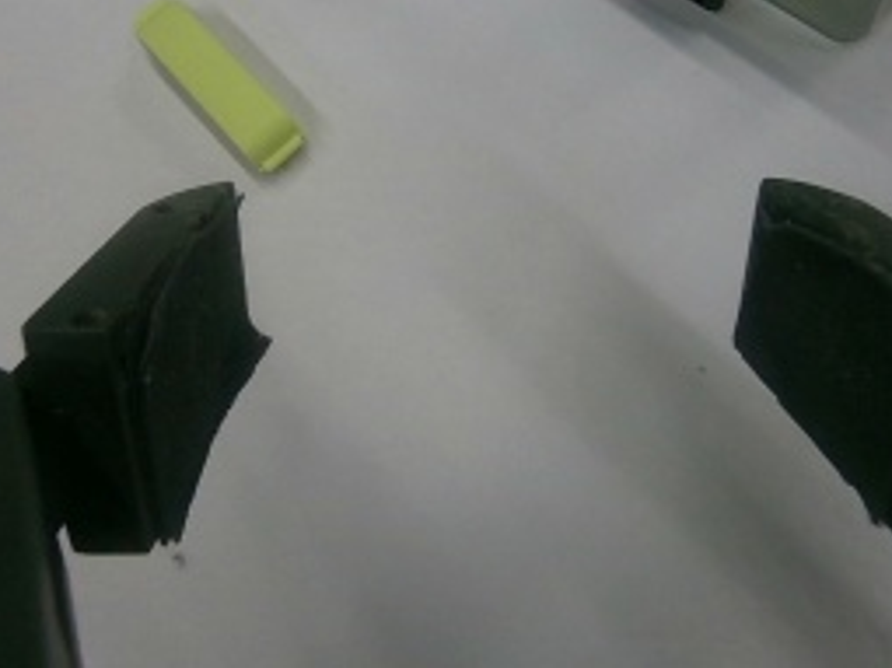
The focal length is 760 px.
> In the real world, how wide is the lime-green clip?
0.6 inches
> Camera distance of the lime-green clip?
6.7 inches
